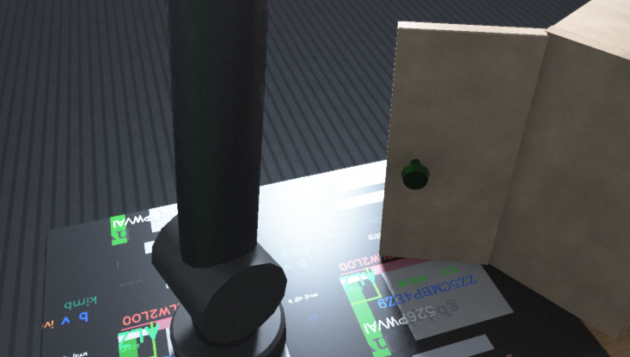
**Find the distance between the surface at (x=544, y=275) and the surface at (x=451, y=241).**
10.4 cm

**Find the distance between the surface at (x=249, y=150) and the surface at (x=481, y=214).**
30.0 cm

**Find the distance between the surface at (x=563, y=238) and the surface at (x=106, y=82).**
202.5 cm

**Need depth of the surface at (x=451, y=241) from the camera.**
65.4 cm

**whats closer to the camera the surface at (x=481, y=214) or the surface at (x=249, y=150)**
the surface at (x=249, y=150)

